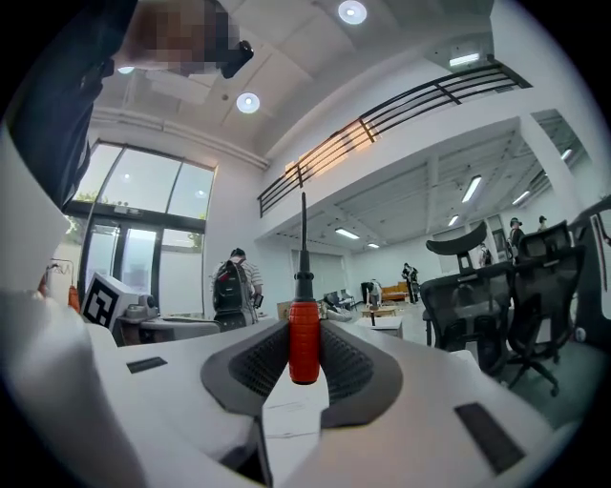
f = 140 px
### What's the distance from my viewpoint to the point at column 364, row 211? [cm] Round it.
321

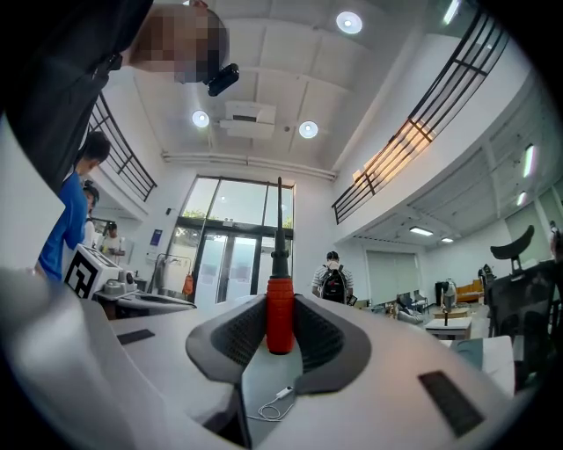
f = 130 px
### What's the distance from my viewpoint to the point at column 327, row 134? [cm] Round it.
390

